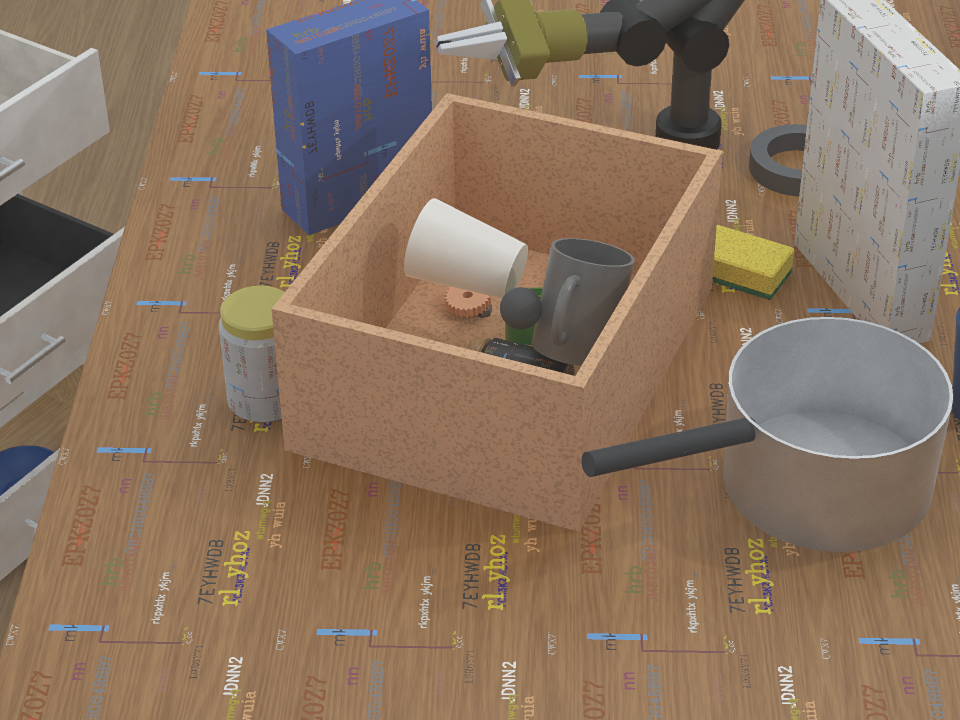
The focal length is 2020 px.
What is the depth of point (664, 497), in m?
1.872
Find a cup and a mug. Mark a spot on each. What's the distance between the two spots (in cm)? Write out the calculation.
Cup: at (463, 252), depth ≈ 194.2 cm
Mug: at (579, 297), depth ≈ 186.8 cm
Gap across the image ≈ 11.7 cm
Depth gap = 194.2 - 186.8 = 7.4 cm
Straight-line distance = √(gap across the image² + depth gap²) = √(11.7² + 7.4²) = 13.8 cm
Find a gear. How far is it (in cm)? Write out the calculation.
Position in the image: (466, 302)
Opposite edges: (445, 299), (485, 308)
Size in pixels = √((485 - 445)² + (308 - 299)²) = 41 px
Real size ≈ 4.3 cm
Distance = focal length · real size / size in pixels = 2020 · 4.3 / 41 = 211.9 cm
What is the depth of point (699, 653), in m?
1.720
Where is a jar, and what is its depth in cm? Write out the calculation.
Position in the image: (250, 353)
Opposite edges: (249, 420), (252, 286)
Size in pixels = √((252 - 249)² + (420 - 286)²) = 134 px
Real size ≈ 13.0 cm
Distance = focal length · real size / size in pixels = 2020 · 13.0 / 134 = 196.0 cm
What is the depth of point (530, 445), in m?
1.797
